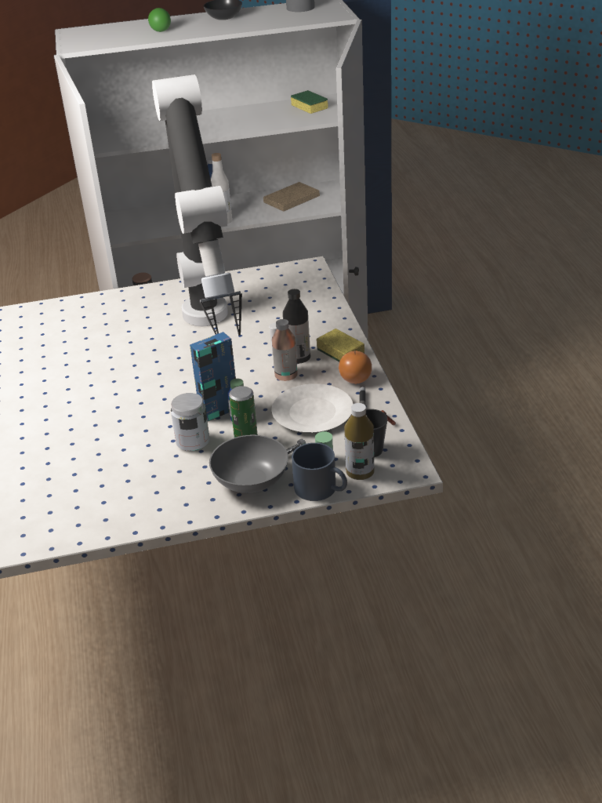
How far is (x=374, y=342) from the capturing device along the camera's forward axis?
3937 millimetres

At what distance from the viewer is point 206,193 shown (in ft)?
7.52

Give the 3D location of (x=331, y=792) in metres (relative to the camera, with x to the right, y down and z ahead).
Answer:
(0.072, 0.906, 2.397)

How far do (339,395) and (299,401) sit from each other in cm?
9.5

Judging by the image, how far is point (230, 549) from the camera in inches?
120.78

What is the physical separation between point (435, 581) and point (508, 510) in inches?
14.80

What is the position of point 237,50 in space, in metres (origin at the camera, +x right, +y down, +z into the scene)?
(-0.202, -1.125, 3.315)

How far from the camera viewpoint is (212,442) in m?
2.32

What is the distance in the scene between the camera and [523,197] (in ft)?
16.02

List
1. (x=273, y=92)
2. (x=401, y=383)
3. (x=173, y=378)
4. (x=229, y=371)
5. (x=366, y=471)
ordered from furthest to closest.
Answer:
(x=401, y=383) → (x=273, y=92) → (x=173, y=378) → (x=229, y=371) → (x=366, y=471)

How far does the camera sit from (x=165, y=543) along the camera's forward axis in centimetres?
209.4

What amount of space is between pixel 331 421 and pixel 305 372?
220mm

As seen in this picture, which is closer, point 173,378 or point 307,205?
point 173,378

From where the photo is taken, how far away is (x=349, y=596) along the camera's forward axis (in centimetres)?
288.9

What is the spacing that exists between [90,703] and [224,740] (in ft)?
1.22

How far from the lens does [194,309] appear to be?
2734 mm

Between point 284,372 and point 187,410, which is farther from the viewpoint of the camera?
point 284,372
